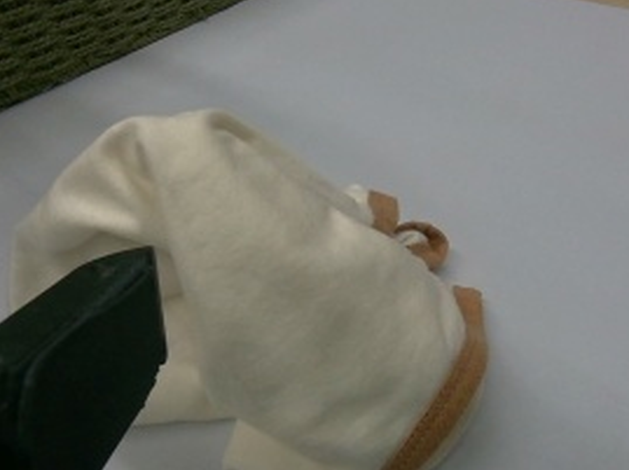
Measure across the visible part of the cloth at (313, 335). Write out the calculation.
Real span: about 13.3 cm
Edges: (46, 199), (469, 414)
Span in the image = sqrt((469 - 46)^2 + (414 - 199)^2) = 475 px
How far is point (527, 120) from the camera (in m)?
0.300
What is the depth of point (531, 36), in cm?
37.0
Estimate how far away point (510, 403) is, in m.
0.183
